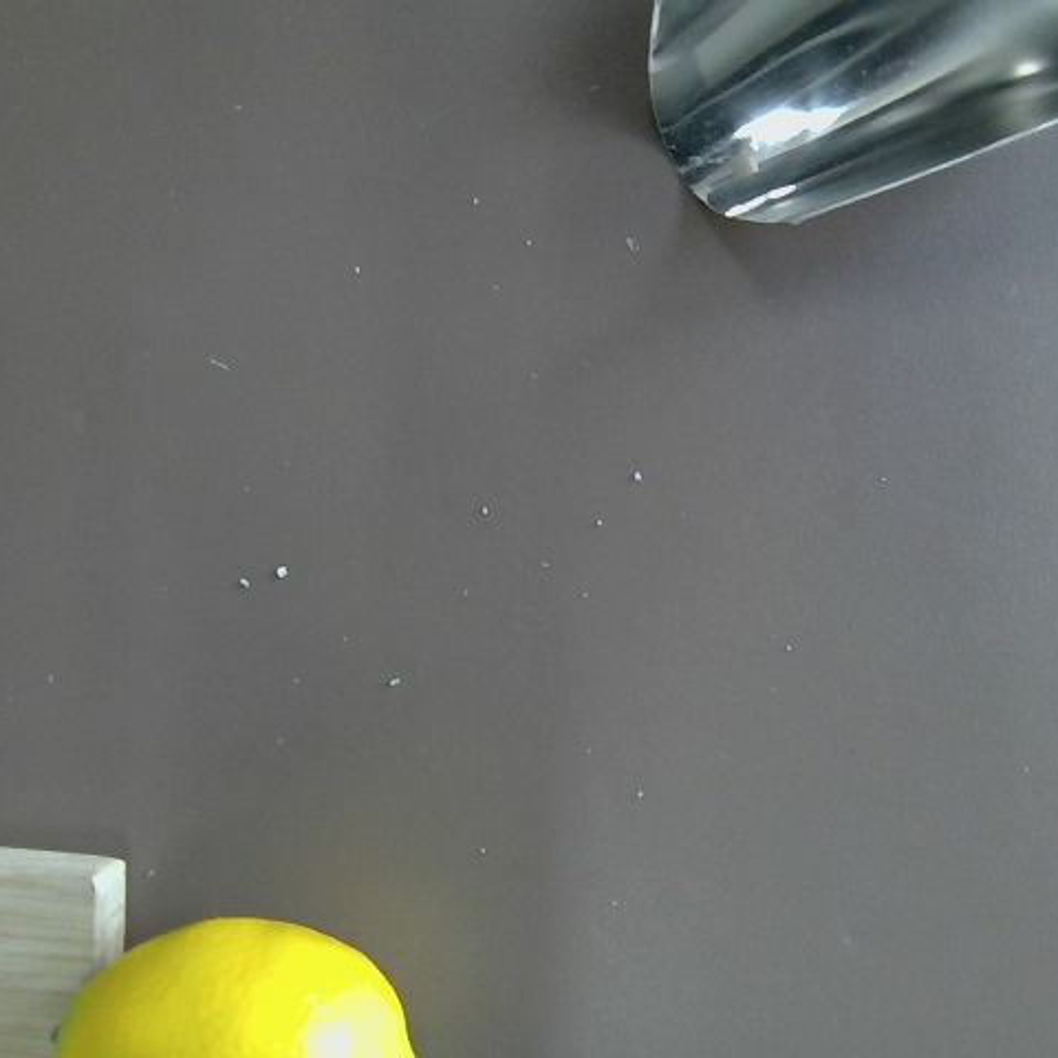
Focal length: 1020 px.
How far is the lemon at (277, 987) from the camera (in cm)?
25.6
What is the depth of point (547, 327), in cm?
28.1
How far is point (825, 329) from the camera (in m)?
0.275
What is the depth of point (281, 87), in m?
0.285
